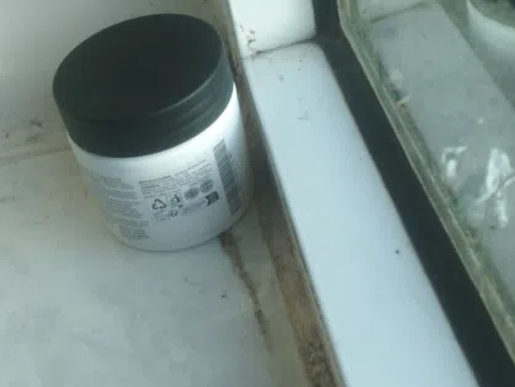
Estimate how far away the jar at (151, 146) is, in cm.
30.5
